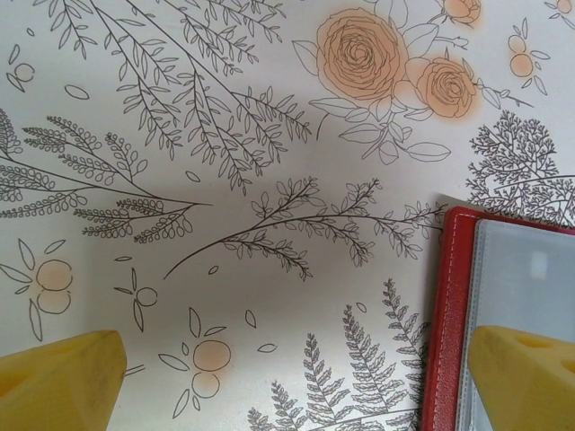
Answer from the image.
How far are you from the card holder at (521, 278)? Measure from the fingertips. 10.3 cm.
